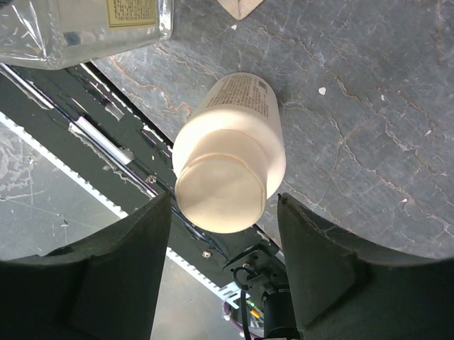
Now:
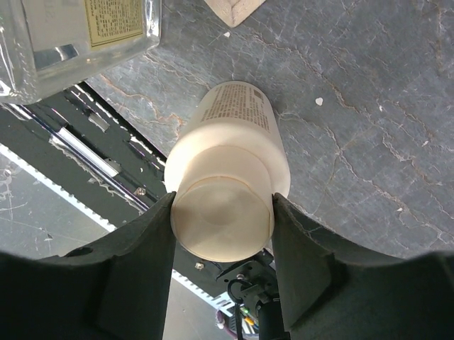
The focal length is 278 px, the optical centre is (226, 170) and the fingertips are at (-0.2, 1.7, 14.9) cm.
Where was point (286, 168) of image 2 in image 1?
[282, 151]
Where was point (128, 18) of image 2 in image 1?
[143, 7]
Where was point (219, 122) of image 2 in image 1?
[222, 108]
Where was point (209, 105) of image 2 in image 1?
[215, 93]
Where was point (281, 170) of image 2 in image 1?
[277, 153]
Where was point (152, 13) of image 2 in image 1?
[165, 6]
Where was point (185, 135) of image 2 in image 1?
[191, 120]
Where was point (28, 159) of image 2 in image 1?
[48, 146]
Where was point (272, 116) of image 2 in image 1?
[275, 105]
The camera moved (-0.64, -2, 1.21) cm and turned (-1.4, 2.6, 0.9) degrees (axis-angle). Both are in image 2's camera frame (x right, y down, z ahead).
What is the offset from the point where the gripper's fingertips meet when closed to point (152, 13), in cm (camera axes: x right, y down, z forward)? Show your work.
Same point in image 1: (165, 6)
Lens distortion: small
Corrected for the turn = (165, 6) rotated by (1.4, -2.6, -0.9) degrees = (148, -4)
Disparity in y = -4 - 13 = -17 px
Pixels from centre = -4 - 170 = -174 px
Depth = (focal length * move down - pixels from centre * move ahead) / disparity = (278 * (-2) - (-174) * 1.21) / (-17) = (-556 - (-210.54)) / (-17) = -345.46 / (-17) = 20.3 cm
Right of the camera ~ -5.5 cm
Down from the camera ~ -11.7 cm
From the fingertips = (right, down, depth) - fingertips = (-5.5, -11.7, 20.3) - (-0.2, 1.7, 14.9) = (-5.3, -13.4, 5.4) cm
If I closed now, would that point be between the fingertips? no
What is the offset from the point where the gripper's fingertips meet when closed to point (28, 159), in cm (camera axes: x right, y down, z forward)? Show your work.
Same point in image 1: (48, 146)
Lens distortion: small
Corrected for the turn = (48, 146) rotated by (1.4, -2.6, -0.9) degrees = (29, 141)
Disparity in y = 141 - 159 = -18 px
Pixels from centre = 141 - 170 = -29 px
Depth = (focal length * move down - pixels from centre * move ahead) / disparity = (278 * (-2) - (-29) * 1.21) / (-18) = (-556 - (-35.09)) / (-18) = -520.91 / (-18) = 28.9 cm
Right of the camera ~ -21.0 cm
Down from the camera ~ -1.3 cm
From the fingertips = (right, down, depth) - fingertips = (-21.0, -1.3, 28.9) - (-0.2, 1.7, 14.9) = (-20.8, -3.0, 14.0) cm
If I closed now, would that point be between the fingertips? no
